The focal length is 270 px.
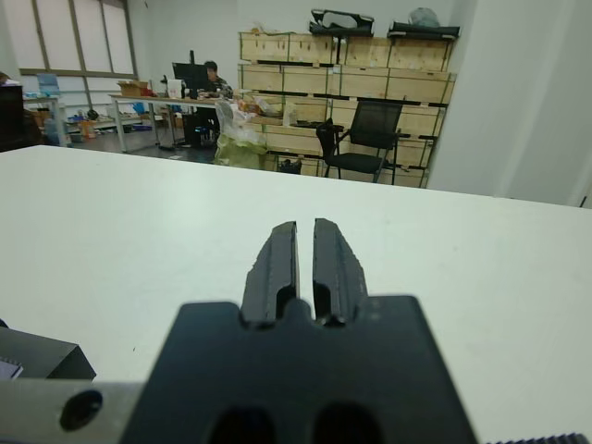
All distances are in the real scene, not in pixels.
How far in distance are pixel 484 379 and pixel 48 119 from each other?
14.375ft

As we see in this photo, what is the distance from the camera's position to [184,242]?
31.9 cm

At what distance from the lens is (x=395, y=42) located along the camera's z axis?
90.85 inches

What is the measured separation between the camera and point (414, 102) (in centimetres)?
233.2

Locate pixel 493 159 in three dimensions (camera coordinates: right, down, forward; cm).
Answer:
(148.8, -61.9, 216.7)

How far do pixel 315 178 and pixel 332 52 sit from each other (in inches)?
93.26

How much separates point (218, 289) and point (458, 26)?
9.461ft

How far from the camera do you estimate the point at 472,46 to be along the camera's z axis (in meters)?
1.948

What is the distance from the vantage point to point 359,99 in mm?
2433

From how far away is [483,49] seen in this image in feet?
6.341

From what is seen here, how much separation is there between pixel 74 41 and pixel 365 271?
5.681 meters

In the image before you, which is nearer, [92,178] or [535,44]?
[92,178]

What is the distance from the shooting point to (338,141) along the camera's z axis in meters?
2.354

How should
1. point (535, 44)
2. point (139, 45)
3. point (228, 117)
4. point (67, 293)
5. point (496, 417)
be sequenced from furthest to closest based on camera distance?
point (139, 45) → point (228, 117) → point (535, 44) → point (67, 293) → point (496, 417)

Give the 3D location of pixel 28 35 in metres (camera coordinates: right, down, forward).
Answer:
(-3.535, -2.573, 3.251)

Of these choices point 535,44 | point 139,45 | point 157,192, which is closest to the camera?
point 157,192

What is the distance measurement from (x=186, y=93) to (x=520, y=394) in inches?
146.09

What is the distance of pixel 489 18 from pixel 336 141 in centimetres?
132.8

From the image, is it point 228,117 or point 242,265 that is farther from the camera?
point 228,117

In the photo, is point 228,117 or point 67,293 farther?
point 228,117

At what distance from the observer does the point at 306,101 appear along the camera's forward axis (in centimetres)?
259.9

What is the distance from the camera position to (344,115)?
2548 mm

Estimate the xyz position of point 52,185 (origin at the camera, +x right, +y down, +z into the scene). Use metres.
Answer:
(-0.429, -0.088, 0.457)
